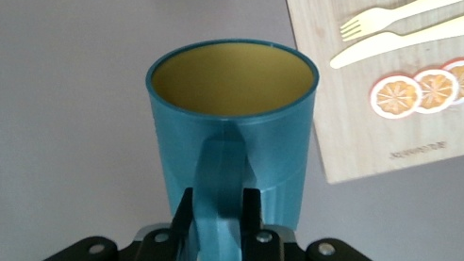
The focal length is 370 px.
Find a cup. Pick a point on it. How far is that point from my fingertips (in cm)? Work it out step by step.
Where the fingertips would meet: at (221, 224), depth ~ 16.4 cm
Cup: at (234, 100), depth ~ 22.1 cm
Forward = object depth - fingertip depth = 22.1 - 16.4 = 5.7 cm
Right of the fingertips ~ 0.4 cm
Down from the fingertips ~ -5.4 cm
Total distance = sqrt(forward**2 + right**2 + down**2) = sqrt(5.7**2 + 0.4**2 + (-5.4)**2) = 7.9 cm
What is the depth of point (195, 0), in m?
0.400
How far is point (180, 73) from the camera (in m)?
0.204
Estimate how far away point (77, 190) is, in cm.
50.4
